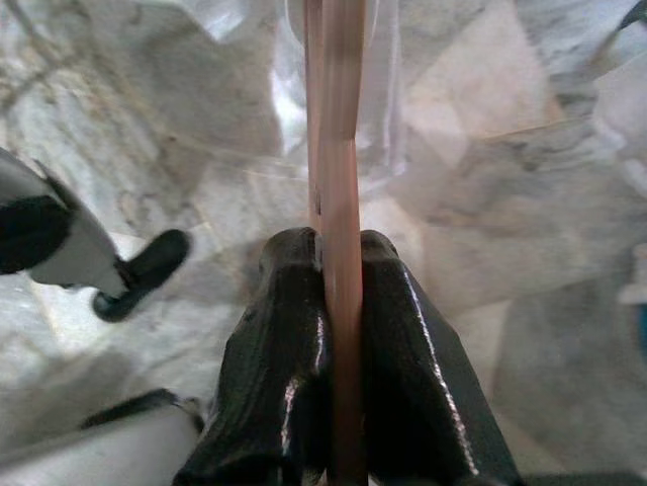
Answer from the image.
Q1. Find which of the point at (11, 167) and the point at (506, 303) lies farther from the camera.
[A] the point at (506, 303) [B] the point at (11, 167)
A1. [A] the point at (506, 303)

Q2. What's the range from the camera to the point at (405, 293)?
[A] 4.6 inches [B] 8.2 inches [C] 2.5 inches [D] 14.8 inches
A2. [C] 2.5 inches

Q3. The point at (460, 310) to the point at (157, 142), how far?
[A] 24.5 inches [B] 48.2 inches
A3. [A] 24.5 inches

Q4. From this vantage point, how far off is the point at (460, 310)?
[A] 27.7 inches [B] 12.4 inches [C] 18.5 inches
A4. [A] 27.7 inches

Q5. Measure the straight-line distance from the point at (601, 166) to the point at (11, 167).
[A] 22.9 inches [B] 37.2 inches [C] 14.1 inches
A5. [B] 37.2 inches

